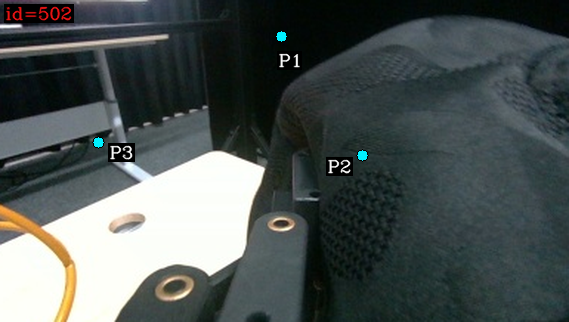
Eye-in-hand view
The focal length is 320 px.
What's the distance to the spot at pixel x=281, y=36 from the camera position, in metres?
1.39m
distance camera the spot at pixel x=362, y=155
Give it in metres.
0.07m
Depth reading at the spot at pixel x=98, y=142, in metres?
2.11m
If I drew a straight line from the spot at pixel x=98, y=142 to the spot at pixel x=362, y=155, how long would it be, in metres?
2.38m
